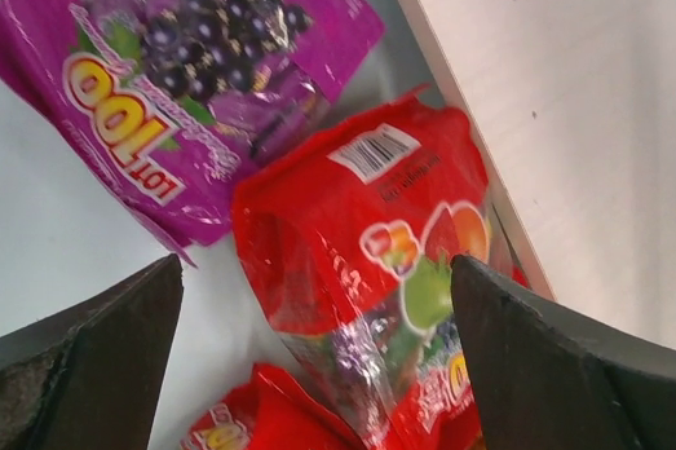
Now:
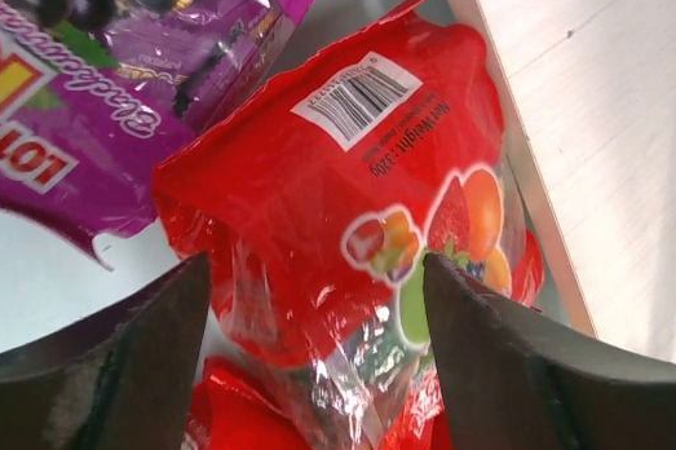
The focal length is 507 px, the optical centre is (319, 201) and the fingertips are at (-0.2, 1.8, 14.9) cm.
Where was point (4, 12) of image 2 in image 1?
[151, 89]
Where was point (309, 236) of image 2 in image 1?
[339, 236]
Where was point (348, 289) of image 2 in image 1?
[366, 275]
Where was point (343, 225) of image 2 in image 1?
[362, 230]
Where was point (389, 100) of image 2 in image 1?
[396, 153]
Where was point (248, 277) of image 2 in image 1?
[295, 267]
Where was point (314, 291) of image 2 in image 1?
[342, 274]
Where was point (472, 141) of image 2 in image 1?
[458, 185]
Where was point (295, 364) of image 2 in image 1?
[326, 330]
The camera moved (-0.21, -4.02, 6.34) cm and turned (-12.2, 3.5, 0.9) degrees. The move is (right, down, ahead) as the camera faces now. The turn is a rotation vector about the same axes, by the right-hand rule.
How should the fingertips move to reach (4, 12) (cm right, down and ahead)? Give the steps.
In image 1: (151, 89)
Lens distortion: small
With the camera's turn undone = (151, 89) rotated by (12.2, -3.5, -0.9) degrees = (99, -33)
Disparity in x = 99 - 4 = 95 px
Pixels from centre = 99 - 319 = -220 px
Depth = (focal length * move right - pixels from centre * move ahead) / disparity = (507 * (-0.21) - (-220) * 6.34) / 95 = (-106.47 - (-1394.8)) / 95 = 1288.33 / 95 = 13.6 cm
Right of the camera = (x - centre x) * depth / focal length = (4 - 319) * 13.6 / 507 = -8.4 cm
Down from the camera = (y - centre y) * depth / focal length = (12 - 201) * 13.6 / 507 = -5.1 cm
From the fingertips = (right, down, depth) - fingertips = (-8.4, -5.1, 13.6) - (-0.2, 1.8, 14.9) = (-8.2, -6.9, -1.3) cm
Between the fingers? no
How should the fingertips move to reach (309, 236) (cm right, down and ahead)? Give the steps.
In image 1: (339, 236)
Lens distortion: small
With the camera's turn undone = (339, 236) rotated by (12.2, -3.5, -0.9) degrees = (308, 127)
Disparity in y = 127 - 236 = -109 px
Pixels from centre = 127 - 201 = -74 px
Depth = (focal length * move down - pixels from centre * move ahead) / disparity = (507 * (-4.02) - (-74) * 6.34) / (-109) = (-2038.14 - (-469.16)) / (-109) = -1568.98 / (-109) = 14.4 cm
Right of the camera = (x - centre x) * depth / focal length = (309 - 319) * 14.4 / 507 = -0.3 cm
Down from the camera = (y - centre y) * depth / focal length = (236 - 201) * 14.4 / 507 = 1.0 cm
From the fingertips = (right, down, depth) - fingertips = (-0.3, 1.0, 14.4) - (-0.2, 1.8, 14.9) = (-0.1, -0.8, -0.5) cm
Between the fingers? yes
